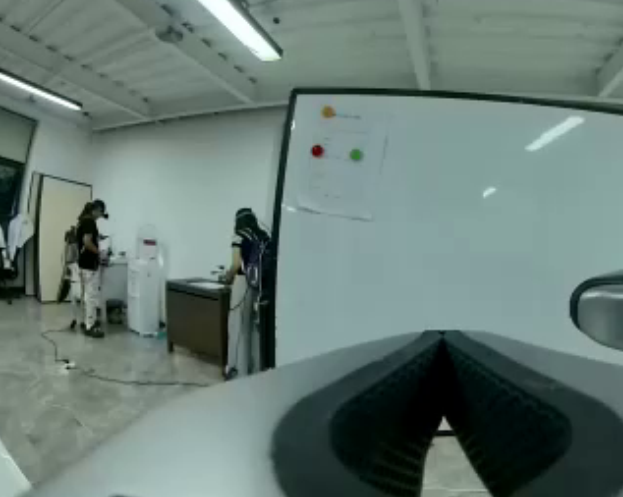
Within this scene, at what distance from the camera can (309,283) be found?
77.6cm

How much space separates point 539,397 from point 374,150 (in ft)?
2.383

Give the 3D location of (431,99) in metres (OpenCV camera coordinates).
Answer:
(0.288, -0.387, 0.658)

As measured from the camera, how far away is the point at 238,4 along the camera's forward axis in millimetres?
1520

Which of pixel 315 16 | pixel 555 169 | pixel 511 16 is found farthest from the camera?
pixel 315 16

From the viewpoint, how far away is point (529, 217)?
580 mm

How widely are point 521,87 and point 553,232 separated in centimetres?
246.6

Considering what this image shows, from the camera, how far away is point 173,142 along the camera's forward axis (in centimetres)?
404.7

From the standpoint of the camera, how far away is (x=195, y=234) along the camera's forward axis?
151.40 inches

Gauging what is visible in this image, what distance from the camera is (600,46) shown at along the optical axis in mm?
1180

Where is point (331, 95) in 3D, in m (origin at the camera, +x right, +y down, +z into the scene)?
(0.031, -0.409, 0.752)

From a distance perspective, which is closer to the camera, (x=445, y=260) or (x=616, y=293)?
(x=616, y=293)

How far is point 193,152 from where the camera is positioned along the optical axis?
3899mm

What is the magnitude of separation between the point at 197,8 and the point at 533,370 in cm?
282.7

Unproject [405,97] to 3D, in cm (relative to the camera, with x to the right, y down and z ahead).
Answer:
(22.3, -39.4, 68.2)

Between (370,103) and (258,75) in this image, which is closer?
(370,103)

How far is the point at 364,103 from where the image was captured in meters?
0.721

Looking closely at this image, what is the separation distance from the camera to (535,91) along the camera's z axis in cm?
194.7

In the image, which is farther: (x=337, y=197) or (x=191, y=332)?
(x=191, y=332)

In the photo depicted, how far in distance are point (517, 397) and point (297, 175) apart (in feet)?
2.504

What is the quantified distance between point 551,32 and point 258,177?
3.248m

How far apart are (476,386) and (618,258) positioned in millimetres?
823

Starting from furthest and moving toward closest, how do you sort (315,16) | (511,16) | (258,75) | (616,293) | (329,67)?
1. (258,75)
2. (329,67)
3. (315,16)
4. (511,16)
5. (616,293)
